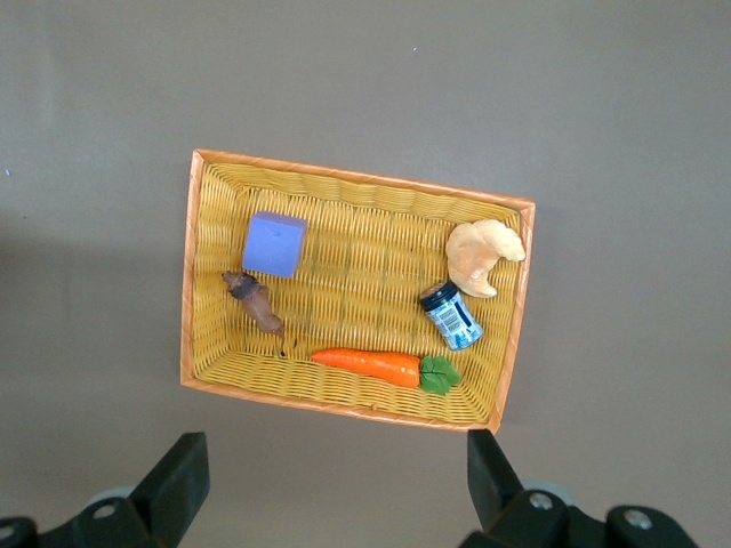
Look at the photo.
the yellow tray, width 39.6 cm
How far is the yellow tray from me, looking through this camera? 53.7 cm
